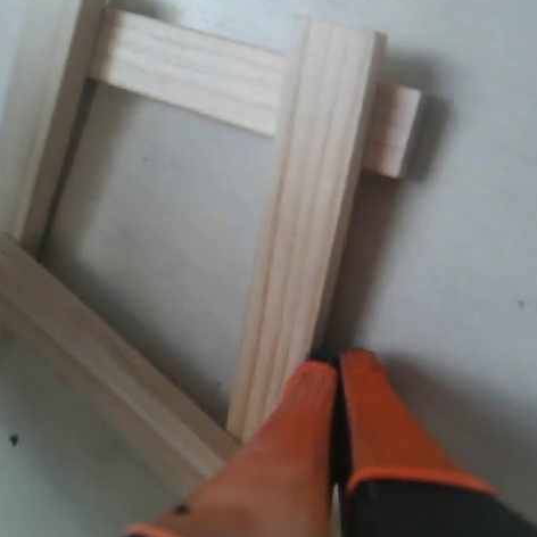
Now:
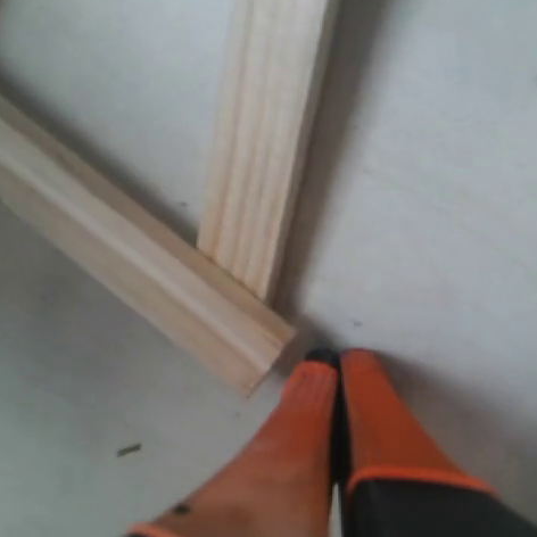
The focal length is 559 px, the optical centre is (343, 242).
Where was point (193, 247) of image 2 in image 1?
[222, 428]
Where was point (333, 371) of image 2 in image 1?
on the gripper
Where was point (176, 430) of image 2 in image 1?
out of view
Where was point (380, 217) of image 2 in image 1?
hidden
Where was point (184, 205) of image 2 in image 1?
[216, 383]
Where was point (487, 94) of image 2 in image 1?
[470, 309]
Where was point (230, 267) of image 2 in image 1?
hidden
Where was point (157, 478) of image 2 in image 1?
out of view
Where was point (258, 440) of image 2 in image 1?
on the gripper
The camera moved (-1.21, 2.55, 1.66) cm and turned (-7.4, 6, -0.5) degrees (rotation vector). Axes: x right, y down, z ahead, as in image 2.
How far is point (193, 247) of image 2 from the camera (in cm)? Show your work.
Same point in image 1: (222, 428)
Lens distortion: small
Without the rotation = (222, 428) rotated by (7.4, -6, 0.5) degrees = (163, 353)
Shift in y = 353 - 247 = 106 px
Pixels from centre = 353 - 242 = 111 px
Depth = (focal length * move down - pixels from centre * move ahead) / shift = (559 * 2.55 - 111 * 1.66) / 106 = (1425.45 - 184.26) / 106 = 1241.19 / 106 = 11.7 cm
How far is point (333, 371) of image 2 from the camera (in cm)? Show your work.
Same point in image 1: it moves with the camera, so can't triangulate
Depth ≈ 10.5 cm
